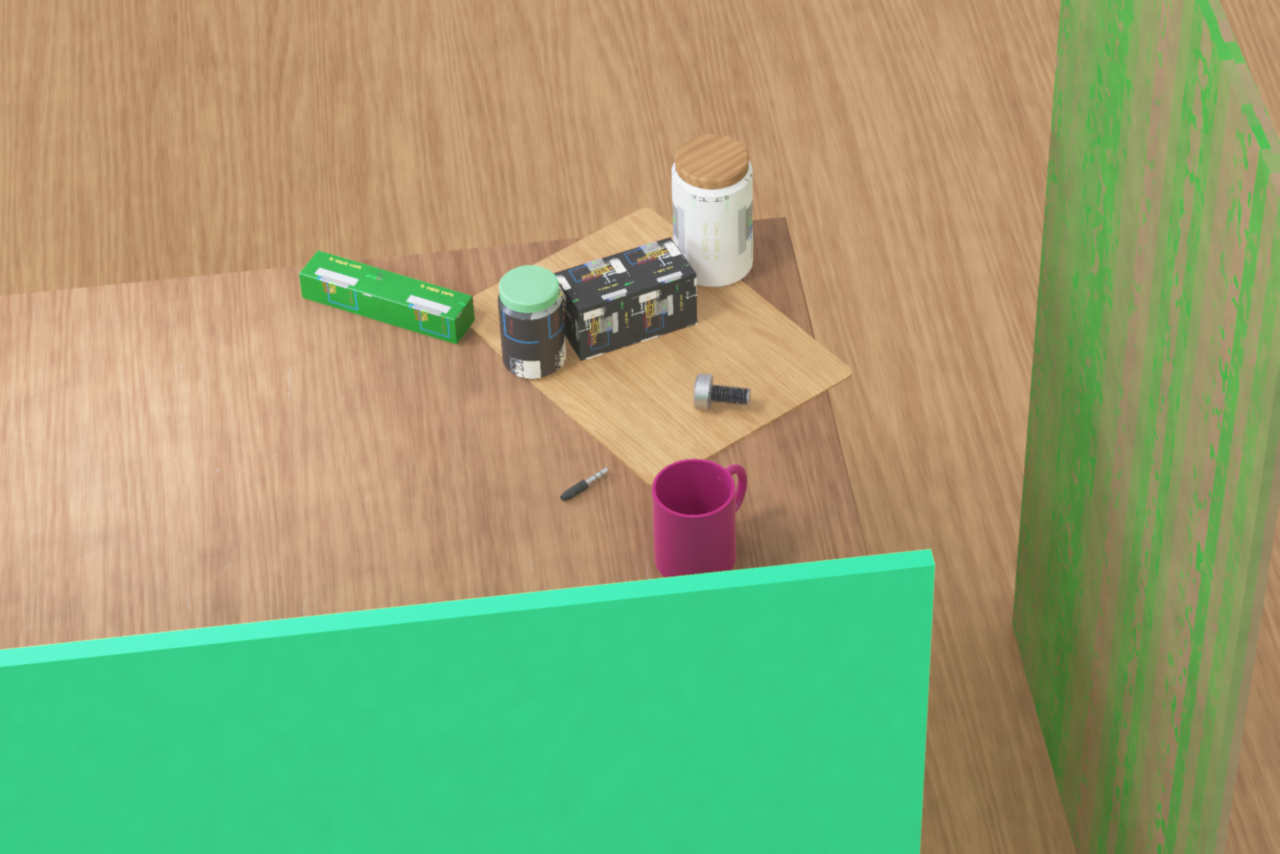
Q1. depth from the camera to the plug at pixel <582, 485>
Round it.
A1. 11 ft

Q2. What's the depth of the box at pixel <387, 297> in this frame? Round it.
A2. 11 ft

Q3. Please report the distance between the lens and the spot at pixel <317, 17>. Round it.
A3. 17 ft

